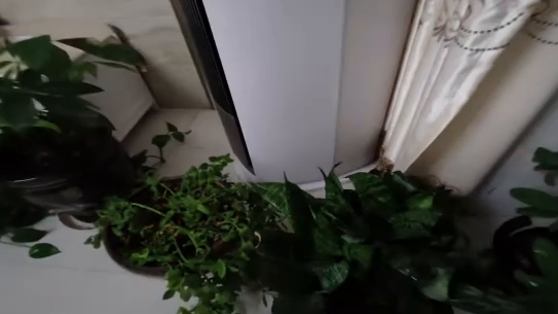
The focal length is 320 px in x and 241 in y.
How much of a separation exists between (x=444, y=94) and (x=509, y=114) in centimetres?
11.5

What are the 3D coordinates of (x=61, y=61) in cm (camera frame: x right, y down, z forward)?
(-49.9, -29.1, 71.3)

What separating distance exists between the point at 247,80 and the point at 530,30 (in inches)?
15.41

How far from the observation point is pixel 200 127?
112.4 cm

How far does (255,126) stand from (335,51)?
0.803ft

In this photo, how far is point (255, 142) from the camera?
27.33 inches

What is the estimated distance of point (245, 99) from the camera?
1.890 ft

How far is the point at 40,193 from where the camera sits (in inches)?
28.31

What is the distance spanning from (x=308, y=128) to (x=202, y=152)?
1.508 ft

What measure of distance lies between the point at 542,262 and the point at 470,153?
9.23 inches

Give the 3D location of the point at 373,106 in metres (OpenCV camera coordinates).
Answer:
(0.204, -0.145, 0.681)

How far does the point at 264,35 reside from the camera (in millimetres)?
455

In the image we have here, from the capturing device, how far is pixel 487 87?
0.442 metres

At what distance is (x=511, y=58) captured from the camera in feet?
1.302

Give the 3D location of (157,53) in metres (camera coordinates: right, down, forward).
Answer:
(-0.406, -0.455, 1.031)

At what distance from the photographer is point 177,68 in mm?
1038

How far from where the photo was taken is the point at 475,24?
34.0 cm
